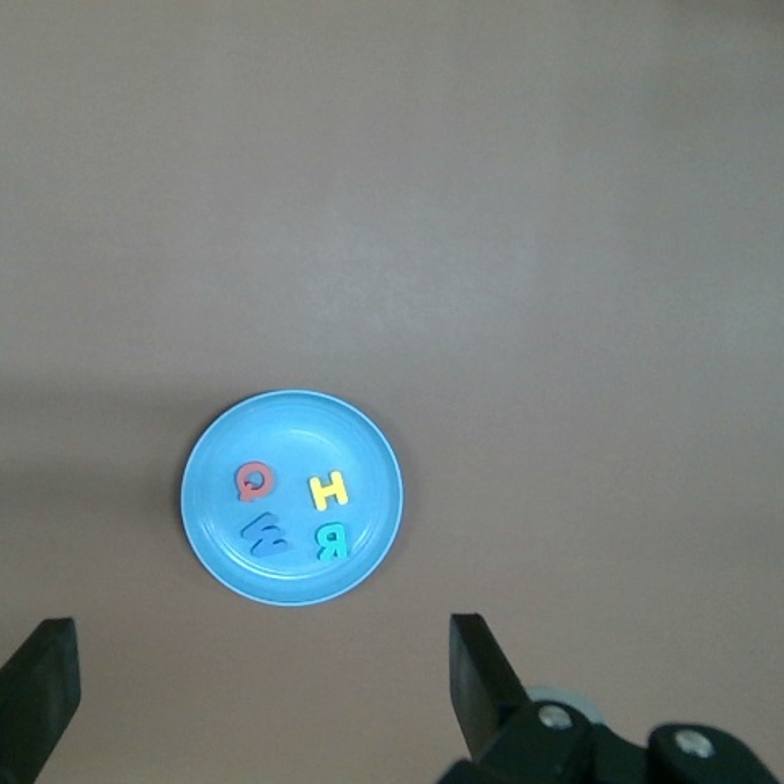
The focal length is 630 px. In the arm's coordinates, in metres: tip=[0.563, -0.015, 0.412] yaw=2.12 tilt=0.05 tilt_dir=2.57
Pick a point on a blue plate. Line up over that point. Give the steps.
Blue plate: at (280, 428)
Going straight down, the gripper lands at: (271, 418)
Gap right in the picture ≈ 0.007 m
Gap up in the picture ≈ -0.009 m
Picture right, in the arm's axes = (cos(yaw), sin(yaw)) = (cos(2.12), sin(2.12)) = (-0.522, 0.853)
Picture up, in the arm's axes = (-sin(yaw), cos(yaw)) = (-0.853, -0.522)
Move = gap right × picture right + gap up × picture up = 0.007 × (-0.522, 0.853) + (-0.009) × (-0.853, -0.522) = (0.004, 0.011) m
Goal = tip + move = (0.563, -0.015) + (0.004, 0.011) = (0.567, -0.004) m
Length of the move = √(0.004² + 0.011²) = 0.012 m
Lined up already (within 0.02 m)? 0.012 < 0.02, so yes
